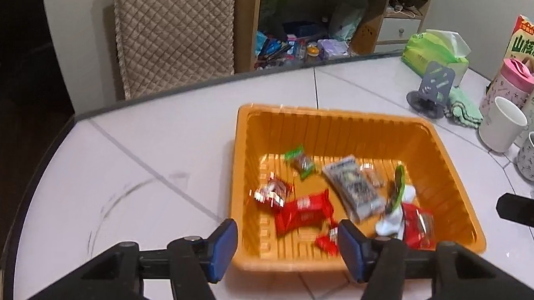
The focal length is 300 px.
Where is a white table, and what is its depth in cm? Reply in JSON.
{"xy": [144, 156], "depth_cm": 37.9}
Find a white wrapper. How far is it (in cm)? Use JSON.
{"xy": [393, 216], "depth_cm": 33.3}
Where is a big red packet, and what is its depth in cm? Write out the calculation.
Location: (303, 212)
Edges: (275, 223), (332, 205)
Span in pixels = sqrt((332 - 275)**2 + (223 - 205)**2) = 60 px
Actual span ~ 6.7 cm
Depth = focal length * actual span / span in pixels = 300 * 6.7 / 60 = 33.5 cm
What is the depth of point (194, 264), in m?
0.082
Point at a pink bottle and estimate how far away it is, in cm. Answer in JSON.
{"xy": [509, 82], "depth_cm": 49.6}
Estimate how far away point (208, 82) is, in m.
0.514
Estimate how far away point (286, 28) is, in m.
1.255
